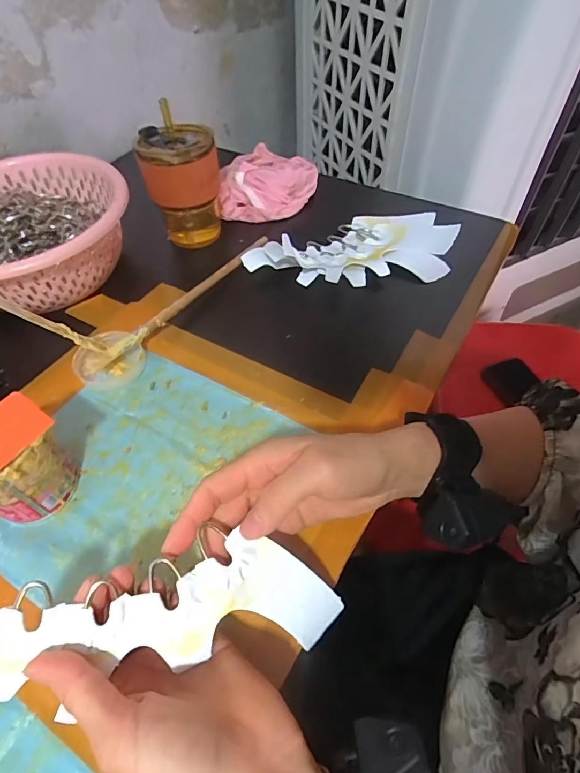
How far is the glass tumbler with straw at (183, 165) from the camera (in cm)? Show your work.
Edge pixels: (163, 98), (200, 248)
Physical span ≈ 17.7 cm
Span in the image = √((200 - 163)² + (248 - 98)²) = 154 px
Focal length ≈ 420 px
Distance from the camera = focal length · physical span / span in the image = 420 · 17.7 / 154 = 48.3 cm
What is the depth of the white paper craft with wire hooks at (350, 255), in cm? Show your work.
Edge pixels: (240, 258), (450, 247)
Physical span ≈ 24.5 cm
Span in the image = √((450 - 240)² + (258 - 247)²) = 210 px
Distance from the camera = focal length · physical span / span in the image = 420 · 24.5 / 210 = 49.0 cm
